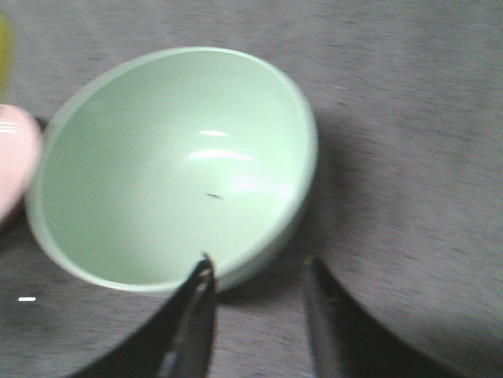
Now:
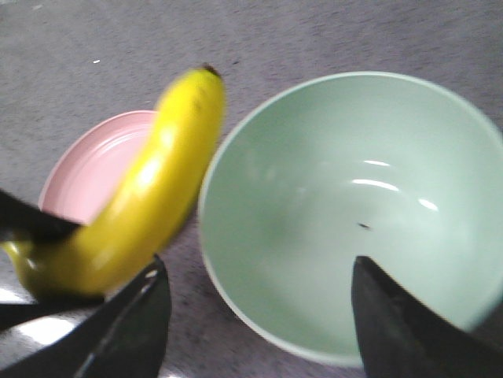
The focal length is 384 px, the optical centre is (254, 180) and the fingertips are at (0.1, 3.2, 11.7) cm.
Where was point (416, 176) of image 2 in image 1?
[252, 142]
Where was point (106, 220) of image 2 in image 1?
out of view
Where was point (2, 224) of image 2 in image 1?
out of view
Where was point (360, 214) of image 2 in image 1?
[210, 185]
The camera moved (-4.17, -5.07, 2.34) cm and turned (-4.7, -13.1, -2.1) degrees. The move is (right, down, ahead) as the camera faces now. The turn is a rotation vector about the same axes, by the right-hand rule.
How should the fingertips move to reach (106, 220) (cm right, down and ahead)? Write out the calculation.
Same point in image 1: out of view, so can't triangulate
Depth ≈ 21.3 cm
Right of the camera = (x − centre x) × depth ÷ focal length = (106 − 254) × 21.3 ÷ 384 = -8.2 cm
Down from the camera = (y − centre y) × depth ÷ focal length = (220 − 180) × 21.3 ÷ 384 = 2.2 cm
From the fingertips = (right, down, depth) − fingertips = (-8.2, 2.2, 21.3) − (0.1, 3.2, 11.7) = (-8.3, -1.0, 9.6) cm
Would the fingertips close on that exact spot? no
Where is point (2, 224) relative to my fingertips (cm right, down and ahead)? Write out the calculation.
Same point in image 1: out of view, so can't triangulate
Depth ≈ 21.0 cm
Right of the camera ≈ -13.6 cm
Down from the camera ≈ 2.3 cm
From the fingertips = (right, down, depth) − fingertips = (-13.6, 2.3, 21.0) − (0.1, 3.2, 11.7) = (-13.7, -0.9, 9.3) cm
Would the fingertips close on that exact spot? no
